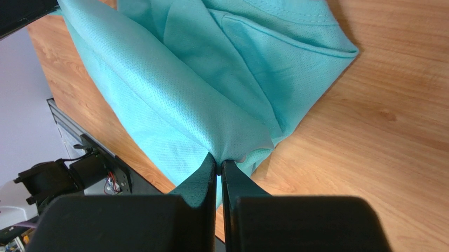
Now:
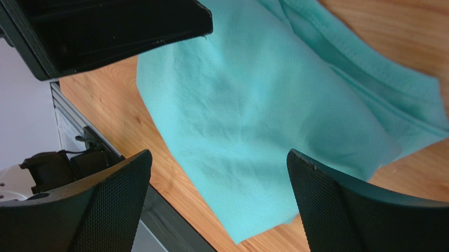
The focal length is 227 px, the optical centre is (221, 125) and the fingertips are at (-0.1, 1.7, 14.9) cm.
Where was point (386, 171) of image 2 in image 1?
[328, 111]
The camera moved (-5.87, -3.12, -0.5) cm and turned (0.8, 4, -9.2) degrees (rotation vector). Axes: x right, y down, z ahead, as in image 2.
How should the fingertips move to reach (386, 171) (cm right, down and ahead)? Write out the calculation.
Match in image 1: (328, 111)
Lens distortion: small
With the camera's turn undone = (328, 111) rotated by (-0.8, -4, 9.2) degrees = (310, 130)
Disparity in x = 310 − 386 = -76 px
Pixels from centre = 310 − 221 = 89 px
Depth = (focal length × move right − pixels from centre × move ahead) / disparity = (227 × (-5.87) − 89 × (-0.5)) / (-76) = (-1332.49 − (-44.5)) / (-76) = -1287.99 / (-76) = 16.9 cm
Right of the camera ≈ 12.4 cm
Down from the camera ≈ 3.5 cm
Offset = (right, down, depth) − fingertips = (12.4, 3.5, 16.9) − (-0.1, 1.7, 14.9) = (12.5, 1.8, 2.0) cm
Between the fingers? no
